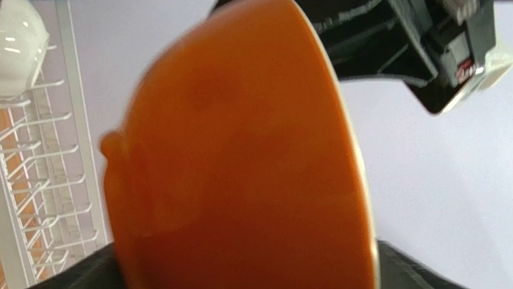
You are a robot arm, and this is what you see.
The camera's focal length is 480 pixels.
From the white rounded small bowl located at (12, 46), is the gripper toward the right or left edge of the image? right
Which vertical direction in the image is the orange bowl located at (235, 189) from the white rounded small bowl located at (12, 46)? Answer up or down. down
in this photo, which way does the white rounded small bowl located at (12, 46) have to slide to end up at the orange bowl located at (235, 189): right or left? right
